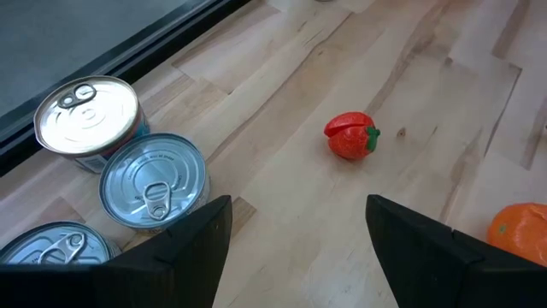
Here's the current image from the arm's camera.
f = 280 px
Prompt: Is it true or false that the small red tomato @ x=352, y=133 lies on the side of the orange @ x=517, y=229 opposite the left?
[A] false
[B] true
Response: [A]

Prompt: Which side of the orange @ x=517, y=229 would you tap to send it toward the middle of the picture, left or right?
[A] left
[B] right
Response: [B]

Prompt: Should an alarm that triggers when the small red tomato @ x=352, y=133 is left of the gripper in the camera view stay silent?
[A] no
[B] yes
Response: [B]

